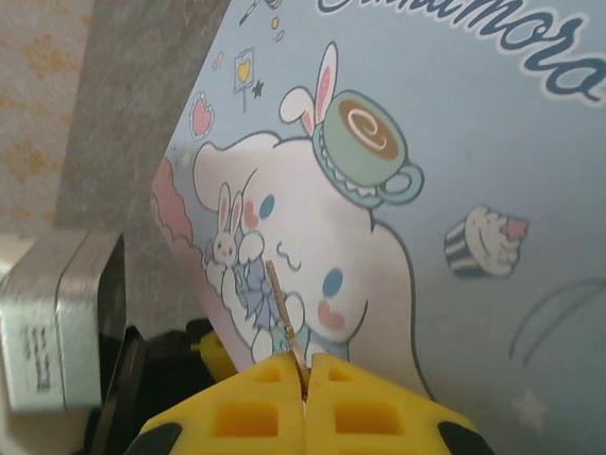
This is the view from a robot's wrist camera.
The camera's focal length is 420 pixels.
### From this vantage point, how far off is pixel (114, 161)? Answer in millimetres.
It's 421 mm away.

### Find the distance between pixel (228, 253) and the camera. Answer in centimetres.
Pixel (228, 253) sits about 13.9 cm away.

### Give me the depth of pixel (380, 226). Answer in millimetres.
It's roughly 97 mm from the lens.

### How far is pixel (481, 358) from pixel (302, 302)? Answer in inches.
Roughly 1.8 in in a straight line.

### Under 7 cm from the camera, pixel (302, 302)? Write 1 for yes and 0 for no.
0

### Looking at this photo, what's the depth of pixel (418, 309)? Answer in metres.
0.093 m.

